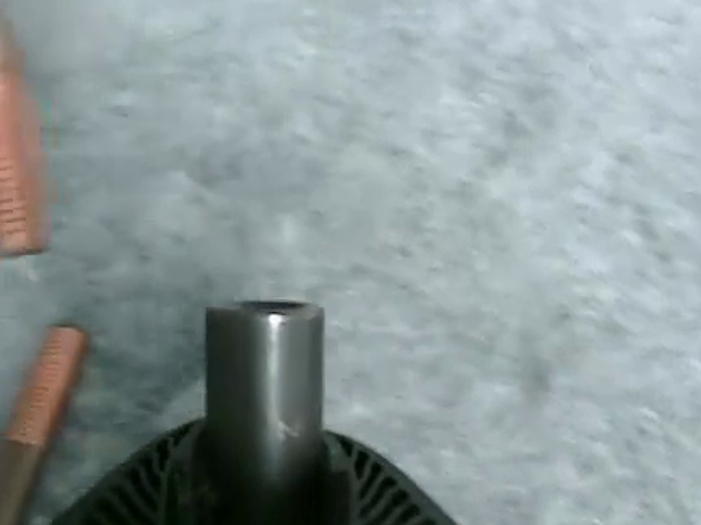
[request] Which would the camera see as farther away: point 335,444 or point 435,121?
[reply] point 435,121
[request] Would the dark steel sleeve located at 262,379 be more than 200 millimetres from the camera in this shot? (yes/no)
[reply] no
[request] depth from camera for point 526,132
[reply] around 228 millimetres
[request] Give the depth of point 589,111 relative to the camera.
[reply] around 238 millimetres
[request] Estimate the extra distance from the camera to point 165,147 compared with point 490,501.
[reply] around 35 millimetres
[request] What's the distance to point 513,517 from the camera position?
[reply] around 166 millimetres
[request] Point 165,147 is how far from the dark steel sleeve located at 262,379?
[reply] around 109 millimetres
